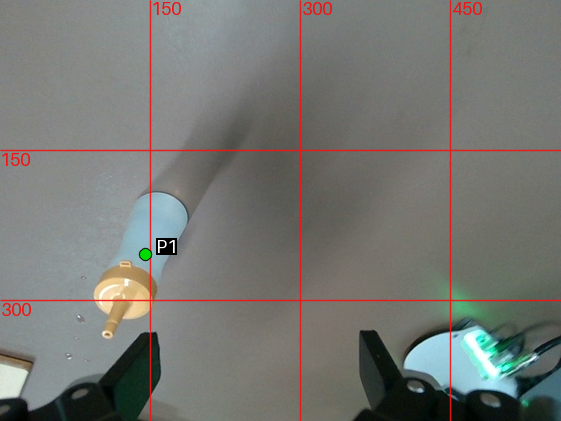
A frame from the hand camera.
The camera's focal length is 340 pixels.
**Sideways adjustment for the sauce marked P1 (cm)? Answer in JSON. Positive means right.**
{"right_cm": -12.9}

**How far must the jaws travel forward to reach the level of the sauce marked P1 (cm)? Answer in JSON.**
{"estimate_cm": 18.6}

